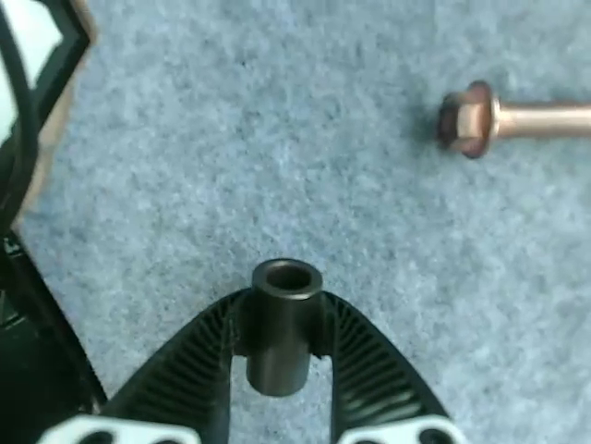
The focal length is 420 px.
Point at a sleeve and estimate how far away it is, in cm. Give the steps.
Position in the image: (279, 347)
Edges: (275, 259), (284, 395)
Size in the image = √((284 - 275)² + (395 - 259)²) = 136 px
Physical size ≈ 3.9 cm
Depth = focal length × physical size / size in the image = 420 × 3.9 / 136 = 12.0 cm
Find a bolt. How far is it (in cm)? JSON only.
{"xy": [517, 121], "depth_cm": 11.1}
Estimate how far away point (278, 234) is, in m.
0.127
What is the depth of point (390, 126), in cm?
12.1
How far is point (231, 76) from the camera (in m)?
0.119
